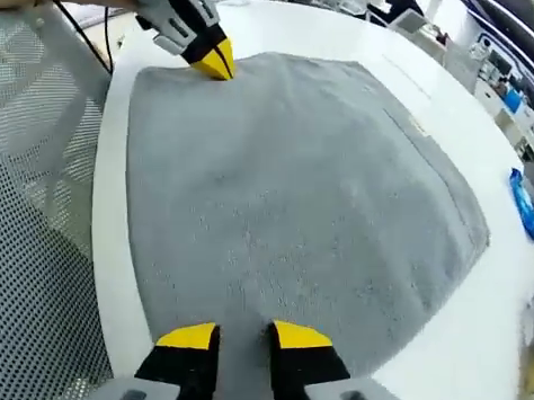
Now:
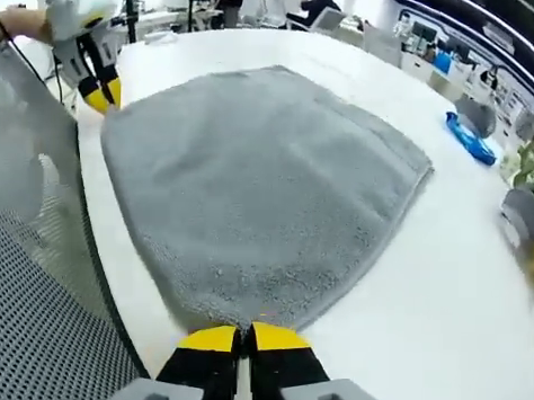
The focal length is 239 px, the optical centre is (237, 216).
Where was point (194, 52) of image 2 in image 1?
[265, 23]
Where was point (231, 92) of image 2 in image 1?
[296, 84]
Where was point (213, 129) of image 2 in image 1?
[265, 129]
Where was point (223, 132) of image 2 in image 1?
[276, 136]
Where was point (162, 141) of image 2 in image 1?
[201, 131]
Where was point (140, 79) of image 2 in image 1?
hidden
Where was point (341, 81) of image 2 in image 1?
[418, 100]
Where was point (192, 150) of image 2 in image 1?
[232, 153]
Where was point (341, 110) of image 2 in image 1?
[414, 140]
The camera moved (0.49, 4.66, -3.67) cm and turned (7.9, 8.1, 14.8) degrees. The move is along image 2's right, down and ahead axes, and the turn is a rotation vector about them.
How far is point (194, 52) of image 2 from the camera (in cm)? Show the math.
In image 1: (265, 23)
Lens distortion: too large to triangulate
Estimated depth ≈ 48.4 cm
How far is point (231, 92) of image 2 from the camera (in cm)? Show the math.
In image 1: (296, 84)
Lens distortion: too large to triangulate
Estimated depth ≈ 31.3 cm
